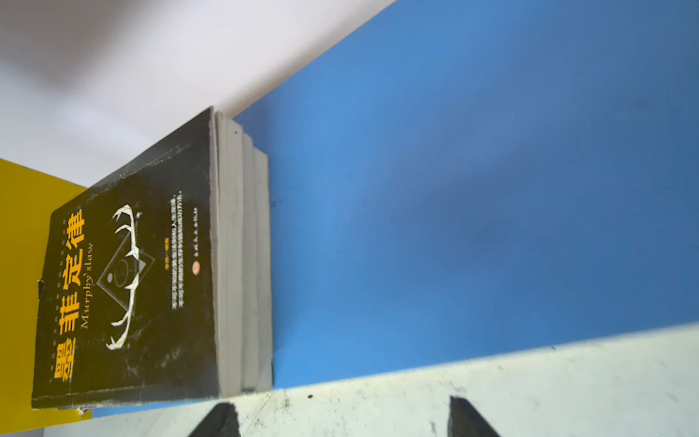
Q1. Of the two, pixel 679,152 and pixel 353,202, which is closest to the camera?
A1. pixel 679,152

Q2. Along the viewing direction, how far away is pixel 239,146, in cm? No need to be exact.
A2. 21 cm

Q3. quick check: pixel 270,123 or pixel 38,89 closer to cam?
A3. pixel 270,123

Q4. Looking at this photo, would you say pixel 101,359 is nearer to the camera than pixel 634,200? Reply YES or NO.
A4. NO

